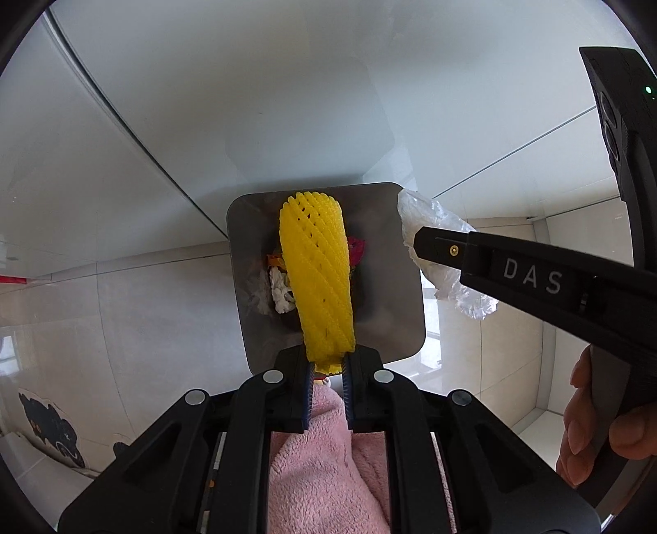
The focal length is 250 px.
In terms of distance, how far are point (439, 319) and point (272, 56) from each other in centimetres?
72.7

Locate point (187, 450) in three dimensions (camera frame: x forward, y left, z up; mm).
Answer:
(44, 36, -47)

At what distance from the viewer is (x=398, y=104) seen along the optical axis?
153 millimetres

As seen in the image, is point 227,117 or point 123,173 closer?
point 227,117

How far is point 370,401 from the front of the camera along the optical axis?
7.2 cm

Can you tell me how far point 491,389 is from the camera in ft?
2.32

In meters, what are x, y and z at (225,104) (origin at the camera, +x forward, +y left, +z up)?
(0.126, 0.065, 0.101)

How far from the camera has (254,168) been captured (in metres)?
0.23

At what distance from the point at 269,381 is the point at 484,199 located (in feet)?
1.82

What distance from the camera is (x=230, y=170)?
0.22 m

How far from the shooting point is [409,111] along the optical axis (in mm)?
160

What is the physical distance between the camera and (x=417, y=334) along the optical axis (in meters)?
0.26

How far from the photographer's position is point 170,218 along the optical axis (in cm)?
31.7

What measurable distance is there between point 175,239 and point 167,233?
0.06 meters

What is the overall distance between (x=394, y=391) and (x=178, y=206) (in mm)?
323

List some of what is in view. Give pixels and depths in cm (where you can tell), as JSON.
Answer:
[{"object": "grey metal bin", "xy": [394, 296]}, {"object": "plastic bag", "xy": [472, 302]}, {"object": "yellow foam fruit net", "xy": [316, 267]}, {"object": "pale tiled floor", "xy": [123, 308], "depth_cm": 50.4}, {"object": "pink fleece sleeve", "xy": [329, 460], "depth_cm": 29.9}, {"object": "white glossy panel", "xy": [246, 103], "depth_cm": 13.2}]

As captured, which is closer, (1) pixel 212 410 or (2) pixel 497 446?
(2) pixel 497 446
